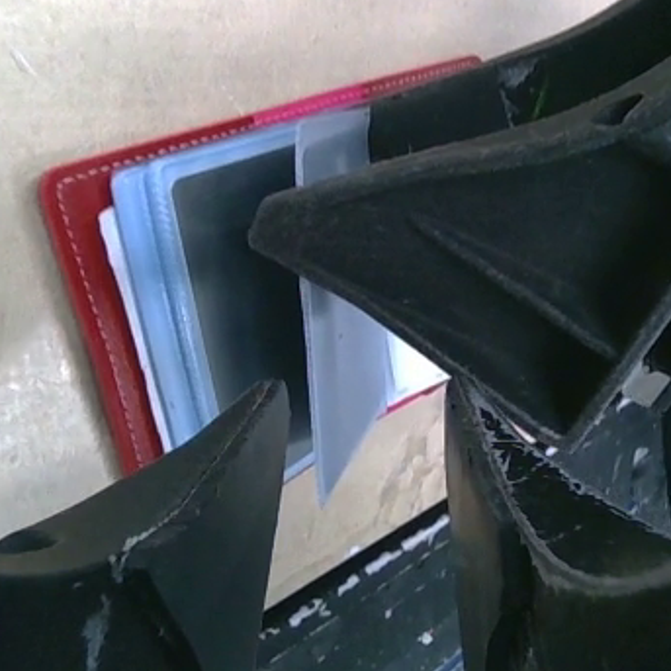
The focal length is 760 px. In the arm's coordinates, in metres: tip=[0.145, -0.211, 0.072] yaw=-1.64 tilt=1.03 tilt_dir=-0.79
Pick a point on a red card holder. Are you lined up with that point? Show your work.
Red card holder: pixel (73, 190)
Spot straight below the gripper: (208, 351)
Offset right in the image ≈ -0.028 m
Offset up in the image ≈ 0.039 m
Image right, in the arm's axes = (cos(yaw), sin(yaw)) = (cos(-1.64), sin(-1.64)) = (-0.069, -0.998)
Image up, in the arm's axes = (-sin(yaw), cos(yaw)) = (0.998, -0.069)
Move = offset right × image right + offset up × image up = -0.028 × (-0.069, -0.998) + 0.039 × (0.998, -0.069) = (0.041, 0.025) m
Goal = tip + move = (0.145, -0.211) + (0.041, 0.025) = (0.186, -0.186) m
Distance to move = √(0.041² + 0.025²) = 0.048 m
Lined up (within 0.02 m)? 0.048 ≥ 0.02, so no
